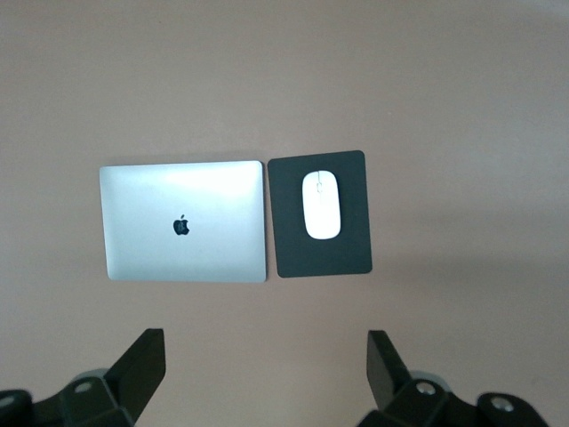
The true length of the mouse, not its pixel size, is twelve centimetres.
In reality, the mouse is six centimetres wide.
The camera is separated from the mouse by fifty-seven centimetres.
